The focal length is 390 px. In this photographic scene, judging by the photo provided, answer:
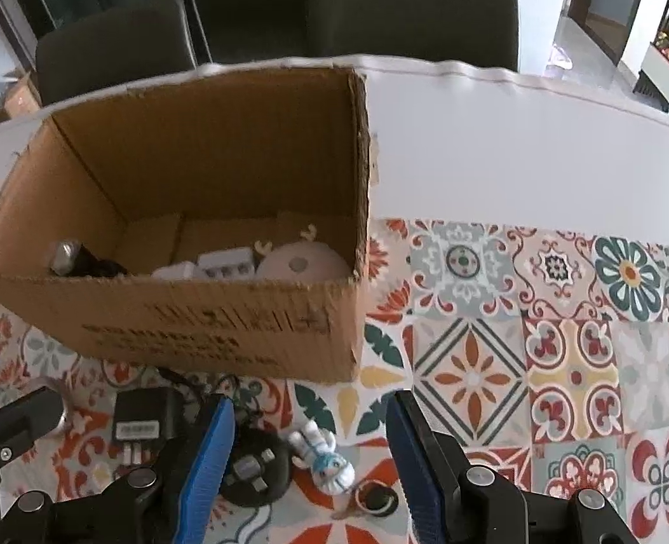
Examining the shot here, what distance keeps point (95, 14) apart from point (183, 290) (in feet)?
2.239

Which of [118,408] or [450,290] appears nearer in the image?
[118,408]

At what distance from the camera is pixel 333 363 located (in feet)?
0.724

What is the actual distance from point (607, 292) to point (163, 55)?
0.676 m

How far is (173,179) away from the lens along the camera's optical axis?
0.294 m

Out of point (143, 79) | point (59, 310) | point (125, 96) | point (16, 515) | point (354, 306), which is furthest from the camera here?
point (143, 79)

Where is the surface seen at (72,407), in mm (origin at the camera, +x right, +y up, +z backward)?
(-216, -109, -257)

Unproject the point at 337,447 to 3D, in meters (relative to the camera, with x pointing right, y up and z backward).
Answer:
(0.003, -0.118, -0.245)

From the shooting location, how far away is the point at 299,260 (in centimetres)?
26.7

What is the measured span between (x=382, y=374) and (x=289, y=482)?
0.326 feet

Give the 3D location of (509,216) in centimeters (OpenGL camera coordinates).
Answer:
(16.4, 5.4, -33.9)

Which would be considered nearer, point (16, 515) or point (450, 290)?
point (16, 515)

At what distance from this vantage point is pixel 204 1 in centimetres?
246.0

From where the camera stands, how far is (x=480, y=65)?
1.942 feet

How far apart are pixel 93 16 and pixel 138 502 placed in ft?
2.503

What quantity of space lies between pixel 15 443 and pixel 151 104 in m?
0.222

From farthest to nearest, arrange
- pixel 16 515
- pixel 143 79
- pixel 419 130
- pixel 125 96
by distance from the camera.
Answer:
pixel 143 79
pixel 419 130
pixel 125 96
pixel 16 515

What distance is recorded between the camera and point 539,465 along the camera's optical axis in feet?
0.746

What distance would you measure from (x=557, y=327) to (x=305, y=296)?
23.9cm

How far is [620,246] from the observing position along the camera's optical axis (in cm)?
31.9

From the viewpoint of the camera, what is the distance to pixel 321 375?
247mm

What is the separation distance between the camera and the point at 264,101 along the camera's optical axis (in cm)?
23.1

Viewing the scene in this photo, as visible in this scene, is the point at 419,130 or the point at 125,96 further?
the point at 419,130
